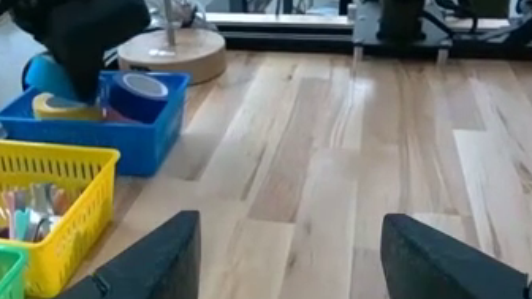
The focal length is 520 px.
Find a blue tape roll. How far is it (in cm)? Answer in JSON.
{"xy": [140, 94], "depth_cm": 45.3}
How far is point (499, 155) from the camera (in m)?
0.464
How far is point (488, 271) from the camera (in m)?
0.077
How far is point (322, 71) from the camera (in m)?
0.658
